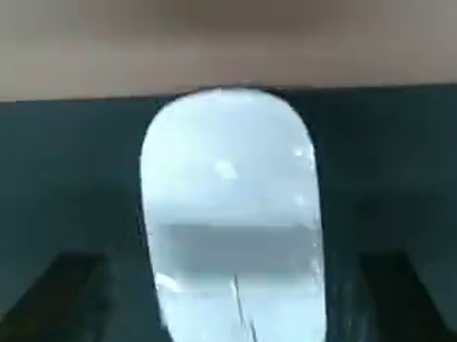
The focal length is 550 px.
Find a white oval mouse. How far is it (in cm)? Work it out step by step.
Location: (227, 158)
Endpoints: (147, 238), (321, 226)
Size in pixels = √((321 - 147)² + (238 - 226)²) = 174 px
Actual size ≈ 5.7 cm
Distance from the camera = focal length × actual size / size in pixels = 550 × 5.7 / 174 = 18.0 cm
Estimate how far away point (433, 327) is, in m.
0.104
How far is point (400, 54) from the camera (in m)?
0.185
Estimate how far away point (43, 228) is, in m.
0.210
